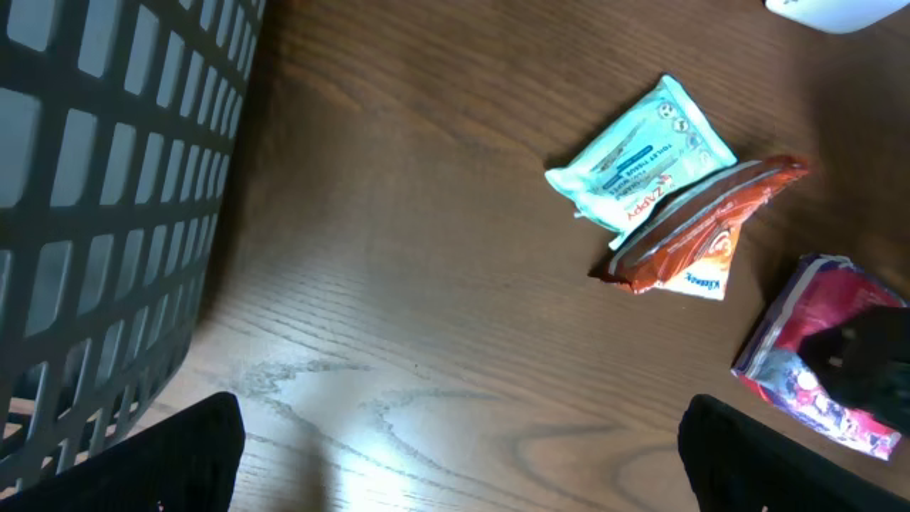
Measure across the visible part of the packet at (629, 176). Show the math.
Real size ≈ 12.4 cm
Edge pixels: (582, 216), (703, 116)
Apparent size = √((703 − 582)² + (216 − 116)²) = 157 px
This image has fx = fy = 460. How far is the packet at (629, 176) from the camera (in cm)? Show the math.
Depth = focal length × real size / apparent size = 460 × 12.4 / 157 = 36.3 cm
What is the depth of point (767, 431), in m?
0.075
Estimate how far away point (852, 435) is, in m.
0.367
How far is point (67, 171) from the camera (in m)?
0.127
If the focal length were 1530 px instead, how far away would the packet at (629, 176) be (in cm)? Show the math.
Depth = focal length × real size / apparent size = 1530 × 12.4 / 157 = 120.8 cm
